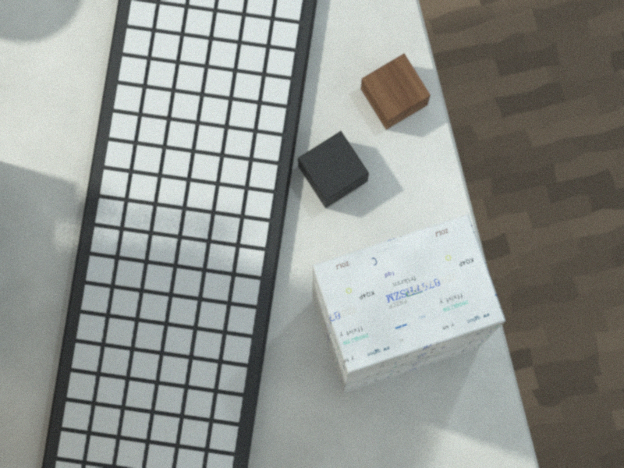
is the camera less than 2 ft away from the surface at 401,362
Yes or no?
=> no
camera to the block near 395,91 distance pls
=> 4.2 ft
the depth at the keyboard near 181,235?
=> 4.2 ft
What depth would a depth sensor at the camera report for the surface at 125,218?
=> 4.2 ft
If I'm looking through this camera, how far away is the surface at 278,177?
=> 4.2 ft
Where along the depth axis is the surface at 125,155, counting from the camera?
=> 4.2 ft
